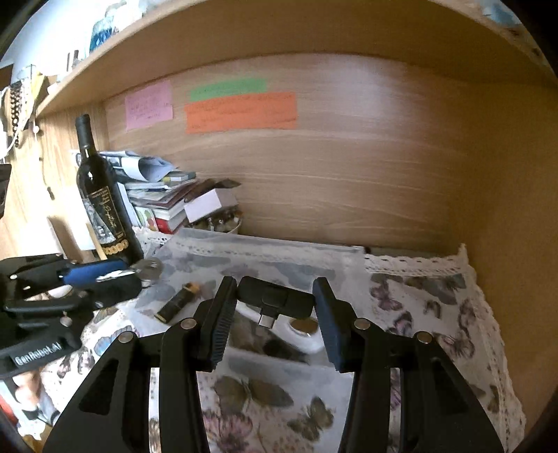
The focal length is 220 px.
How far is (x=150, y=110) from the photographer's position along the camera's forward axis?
338mm

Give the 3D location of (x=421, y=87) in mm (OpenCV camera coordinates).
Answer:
(230, -223, 219)

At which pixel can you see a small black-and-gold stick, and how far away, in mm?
(178, 301), 258 mm

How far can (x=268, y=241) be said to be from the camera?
360mm

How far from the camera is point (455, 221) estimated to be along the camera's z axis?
0.292 meters

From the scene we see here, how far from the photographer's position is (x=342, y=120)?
0.946 feet

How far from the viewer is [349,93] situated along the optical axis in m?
0.262

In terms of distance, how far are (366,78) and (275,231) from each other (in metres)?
0.322

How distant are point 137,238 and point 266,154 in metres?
0.280

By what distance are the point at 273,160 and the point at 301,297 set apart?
0.931ft

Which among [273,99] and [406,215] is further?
[406,215]

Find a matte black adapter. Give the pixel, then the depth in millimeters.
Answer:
(275, 296), 113 millimeters

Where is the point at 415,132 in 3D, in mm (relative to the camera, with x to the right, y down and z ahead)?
(225, -157, 262)

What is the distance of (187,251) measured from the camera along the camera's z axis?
34.2 centimetres

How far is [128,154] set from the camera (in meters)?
0.271

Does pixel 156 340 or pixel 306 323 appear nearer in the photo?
pixel 156 340

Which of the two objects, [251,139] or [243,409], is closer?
[243,409]

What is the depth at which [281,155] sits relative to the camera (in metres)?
0.343

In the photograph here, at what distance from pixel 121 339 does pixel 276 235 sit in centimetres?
36.8
